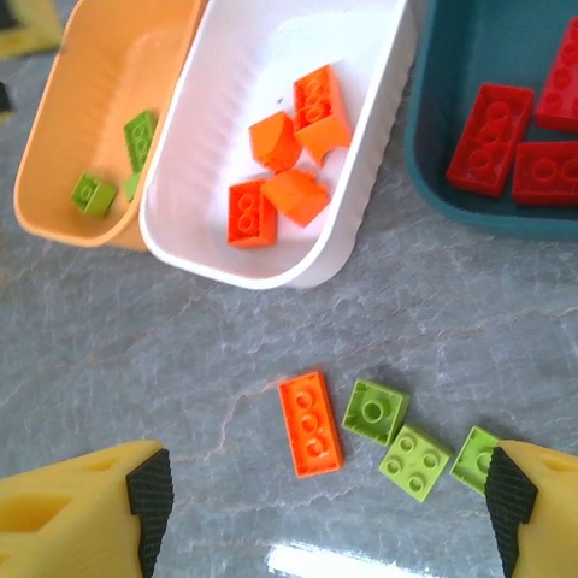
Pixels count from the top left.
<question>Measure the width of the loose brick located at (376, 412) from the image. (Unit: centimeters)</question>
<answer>Approx. 3.4 cm.</answer>
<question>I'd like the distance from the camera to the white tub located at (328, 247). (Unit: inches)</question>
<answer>Approx. 11.3 in.</answer>
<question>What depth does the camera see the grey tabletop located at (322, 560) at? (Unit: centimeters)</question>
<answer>Approx. 30.7 cm.</answer>
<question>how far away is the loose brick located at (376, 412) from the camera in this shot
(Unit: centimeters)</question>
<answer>Approx. 29.5 cm.</answer>
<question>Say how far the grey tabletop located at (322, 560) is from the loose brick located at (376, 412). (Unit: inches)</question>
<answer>Approx. 4.2 in.</answer>
